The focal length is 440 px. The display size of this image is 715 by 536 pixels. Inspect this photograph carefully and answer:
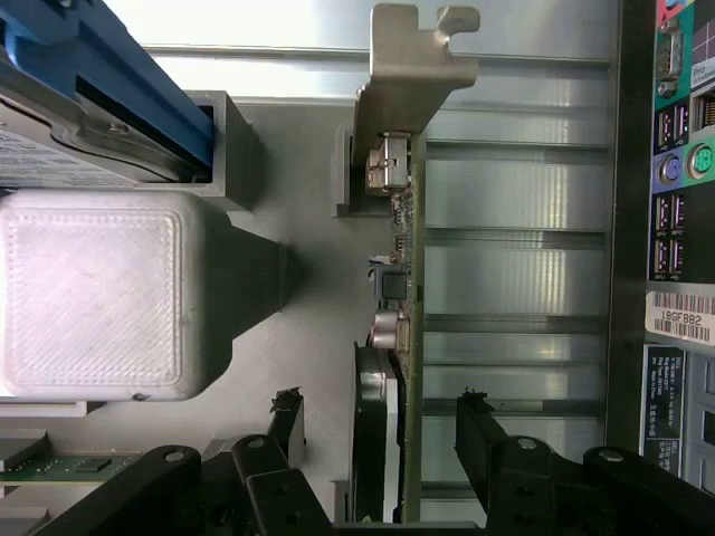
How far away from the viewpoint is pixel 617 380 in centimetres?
19.0

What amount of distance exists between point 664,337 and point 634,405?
0.112 ft

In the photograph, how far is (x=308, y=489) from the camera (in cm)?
8.1

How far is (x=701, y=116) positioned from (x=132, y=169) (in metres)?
0.201

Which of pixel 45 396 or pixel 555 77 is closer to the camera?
pixel 45 396

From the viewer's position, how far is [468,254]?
0.204m

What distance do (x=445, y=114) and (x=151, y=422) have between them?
0.195 meters

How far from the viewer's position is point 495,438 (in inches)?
4.39

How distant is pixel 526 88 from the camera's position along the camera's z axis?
0.201m

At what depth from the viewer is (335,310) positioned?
19.9 cm

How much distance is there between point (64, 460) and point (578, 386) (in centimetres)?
23.3

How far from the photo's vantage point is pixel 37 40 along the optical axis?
0.069m

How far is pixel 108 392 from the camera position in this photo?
0.057 meters

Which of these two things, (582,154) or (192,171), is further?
(582,154)

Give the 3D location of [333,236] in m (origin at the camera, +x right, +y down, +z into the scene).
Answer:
(-0.010, -0.017, 0.199)

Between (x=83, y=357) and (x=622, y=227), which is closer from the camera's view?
(x=83, y=357)

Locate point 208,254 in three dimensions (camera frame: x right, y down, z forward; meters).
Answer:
(-0.021, -0.003, 0.061)

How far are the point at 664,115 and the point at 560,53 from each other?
54 millimetres

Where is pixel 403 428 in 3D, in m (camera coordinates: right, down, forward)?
(0.013, 0.043, 0.123)

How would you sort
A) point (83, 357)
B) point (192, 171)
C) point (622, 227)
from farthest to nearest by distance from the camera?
point (622, 227)
point (192, 171)
point (83, 357)

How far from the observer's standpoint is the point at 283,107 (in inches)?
7.76

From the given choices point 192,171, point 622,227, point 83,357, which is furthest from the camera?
point 622,227

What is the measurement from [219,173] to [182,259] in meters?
0.108
